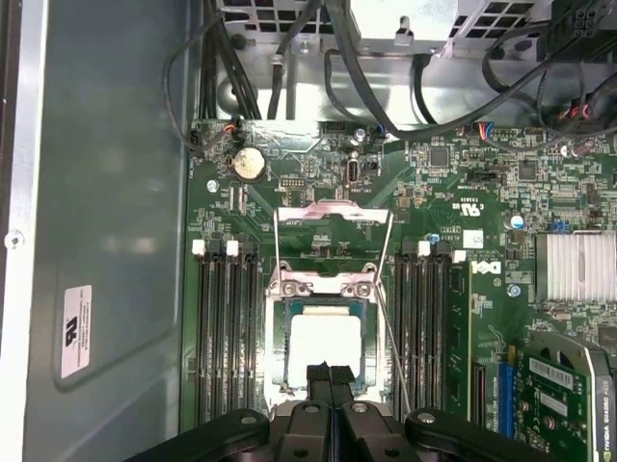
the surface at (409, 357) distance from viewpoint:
9.6 in
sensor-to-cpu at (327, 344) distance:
9.3 in
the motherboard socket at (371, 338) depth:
9.6 in
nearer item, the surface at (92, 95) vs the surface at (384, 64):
the surface at (92, 95)
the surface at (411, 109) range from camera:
10.5 in
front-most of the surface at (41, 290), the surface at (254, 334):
the surface at (41, 290)
